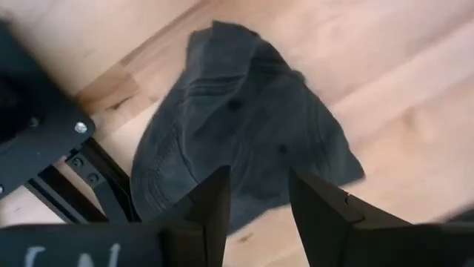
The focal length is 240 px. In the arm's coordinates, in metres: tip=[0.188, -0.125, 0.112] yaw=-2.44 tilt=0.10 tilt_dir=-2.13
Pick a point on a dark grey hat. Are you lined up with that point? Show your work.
Dark grey hat: at (241, 117)
Spot straight below the gripper: (240, 122)
Error right in the image ≈ 0.000 m
Error up in the image ≈ 0.004 m
Image right, in the arm's axes = (cos(yaw), sin(yaw)) = (cos(-2.44), sin(-2.44)) = (-0.764, -0.645)
Image up, in the arm's axes = (-sin(yaw), cos(yaw)) = (0.645, -0.764)
Move = error right * image right + error up * image up = 0.000 * (-0.764, -0.645) + 0.004 * (0.645, -0.764) = (0.003, -0.003) m
Goal = tip + move = (0.188, -0.125) + (0.003, -0.003) = (0.191, -0.128) m
Length of the move = sqrt(0.003^2 + (-0.003)^2) = 0.004 m
Lined up (within 0.02 m)? 0.004 < 0.02, so yes
